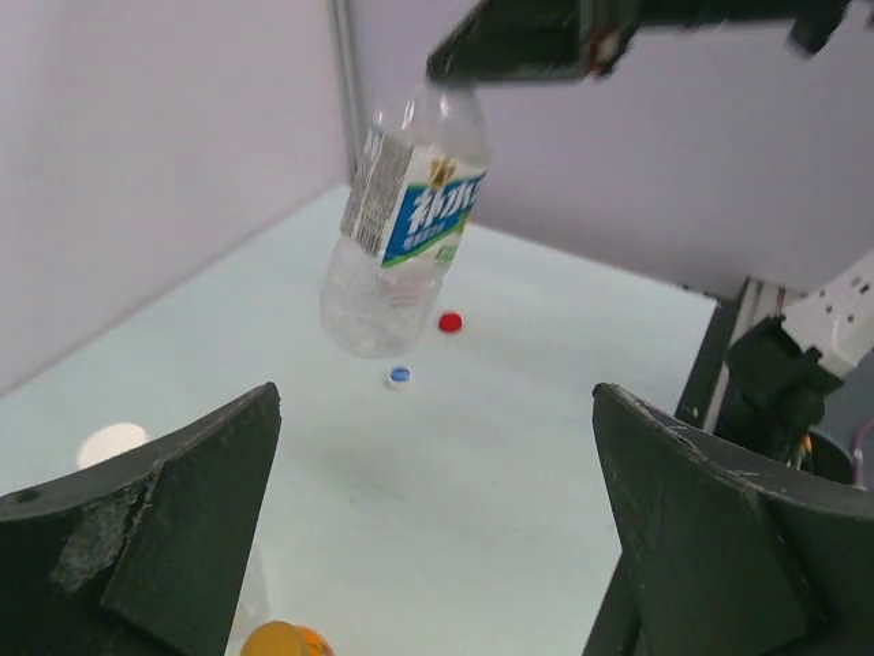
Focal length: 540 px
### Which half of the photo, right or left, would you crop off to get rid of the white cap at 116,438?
Left.

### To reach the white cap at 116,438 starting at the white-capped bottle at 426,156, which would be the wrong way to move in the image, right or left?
Right.

